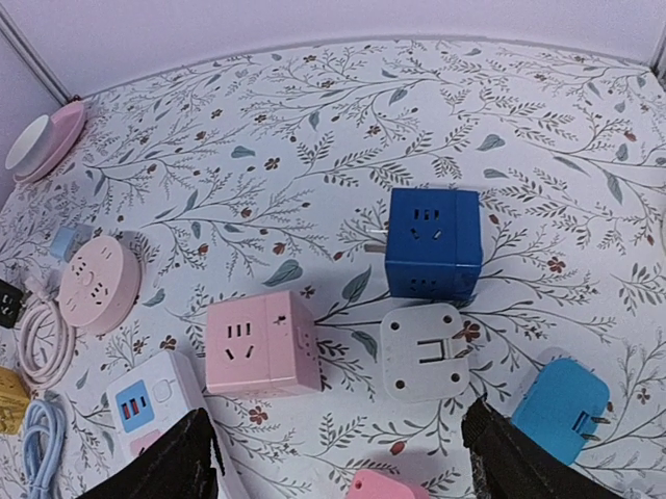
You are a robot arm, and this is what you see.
(1) Where does the plug near (560, 411) sit laterally compared with the fingertips, in inches?
Solution: right by 5.6
(2) Where does the pink cube socket near (262, 353) sit laterally compared with the fingertips, in inches?
Solution: left by 1.7
(3) by how far is the plug near (560, 411) above or below the gripper axis in the wrist cam image
In inches, please.
Solution: down by 3.3
(4) Advance the TCP 6.4 in along its approach direction: would it remain short of the pink cube socket near (262, 353)?
Solution: No
